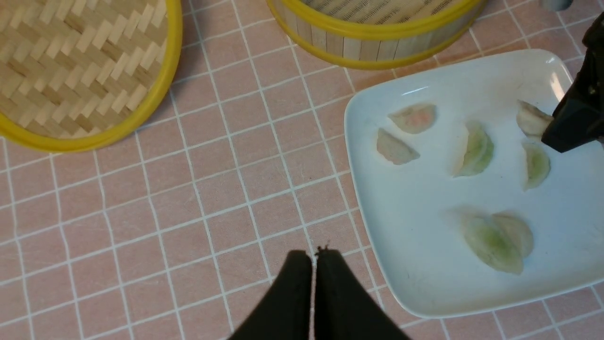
Q1. Taking depth into account, what's the distance between point (70, 318) and point (516, 192)? Reply in plain English.
A1. The straight-line distance between point (70, 318) and point (516, 192) is 452 millimeters.

Q2. Estimate the real-world distance between point (473, 280) and point (150, 276). Reply in plain English.
A2. The distance from point (473, 280) to point (150, 276) is 311 millimeters.

Q3. Estimate the extra distance from the camera to point (487, 52) compared with point (473, 280). Reply in plain English.
A3. Point (487, 52) is more remote from the camera than point (473, 280) by 60 millimeters.

Q4. What's the spatial distance between point (137, 236) and point (78, 155)? Reply in plain English.
A4. The distance separating point (137, 236) and point (78, 155) is roughly 113 millimeters.

